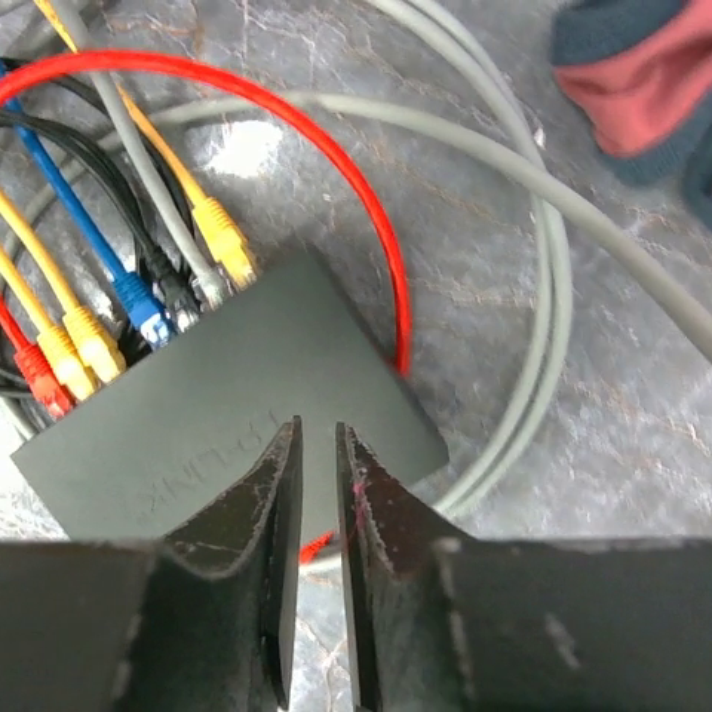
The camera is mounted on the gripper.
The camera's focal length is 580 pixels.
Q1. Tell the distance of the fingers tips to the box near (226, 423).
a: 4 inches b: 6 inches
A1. a

